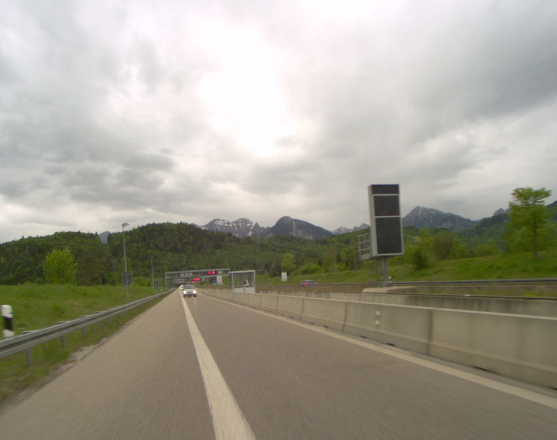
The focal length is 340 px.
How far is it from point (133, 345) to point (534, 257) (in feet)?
121

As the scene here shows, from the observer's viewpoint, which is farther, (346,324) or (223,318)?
(223,318)

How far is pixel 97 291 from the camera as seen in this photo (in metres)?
38.6

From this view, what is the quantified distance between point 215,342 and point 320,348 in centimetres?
303

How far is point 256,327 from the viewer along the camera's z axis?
40.3 ft

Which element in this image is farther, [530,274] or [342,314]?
[530,274]

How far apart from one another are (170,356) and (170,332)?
14.4 ft

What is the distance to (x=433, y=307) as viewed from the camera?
1196 centimetres

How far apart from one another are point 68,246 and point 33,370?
49.4 m

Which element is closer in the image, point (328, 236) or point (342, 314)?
point (342, 314)

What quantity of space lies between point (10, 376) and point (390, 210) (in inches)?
594

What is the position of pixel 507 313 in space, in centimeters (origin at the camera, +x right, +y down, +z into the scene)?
(598, 251, 943)

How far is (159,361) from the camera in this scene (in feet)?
22.9

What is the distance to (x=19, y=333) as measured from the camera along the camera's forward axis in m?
12.0

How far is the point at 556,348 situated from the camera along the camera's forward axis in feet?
14.7

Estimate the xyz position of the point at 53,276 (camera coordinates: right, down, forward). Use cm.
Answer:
(-3358, 816, 4735)

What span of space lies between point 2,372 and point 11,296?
1701 centimetres

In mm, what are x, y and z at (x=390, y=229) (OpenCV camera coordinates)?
(4947, 544, 16289)

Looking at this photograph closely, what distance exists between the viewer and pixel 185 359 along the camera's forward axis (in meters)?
7.08

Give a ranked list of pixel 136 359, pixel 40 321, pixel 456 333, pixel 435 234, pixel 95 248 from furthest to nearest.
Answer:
pixel 95 248, pixel 435 234, pixel 40 321, pixel 136 359, pixel 456 333

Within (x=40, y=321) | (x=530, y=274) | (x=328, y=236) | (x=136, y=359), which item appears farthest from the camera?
(x=328, y=236)

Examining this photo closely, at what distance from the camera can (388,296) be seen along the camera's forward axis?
15.0 meters

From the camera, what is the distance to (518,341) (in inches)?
195
